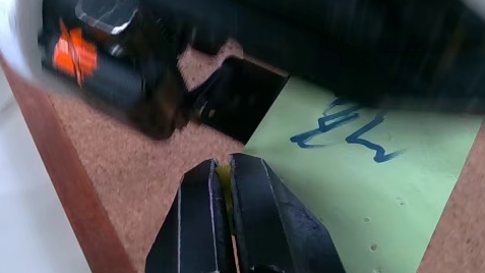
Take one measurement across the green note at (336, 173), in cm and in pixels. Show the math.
Actual size ≈ 5.0 cm
Opposite edges: (252, 135), (438, 219)
Size in pixels = √((438 − 252)² + (219 − 135)²) = 204 px
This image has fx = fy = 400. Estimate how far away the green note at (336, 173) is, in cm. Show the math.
Distance = focal length × actual size / size in pixels = 400 × 5.0 / 204 = 9.8 cm
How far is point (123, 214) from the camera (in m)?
0.208
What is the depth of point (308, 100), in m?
0.110
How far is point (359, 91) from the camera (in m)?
0.094
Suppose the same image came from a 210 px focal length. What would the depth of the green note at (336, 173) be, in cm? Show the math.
Distance = focal length × actual size / size in pixels = 210 × 5.0 / 204 = 5.1 cm
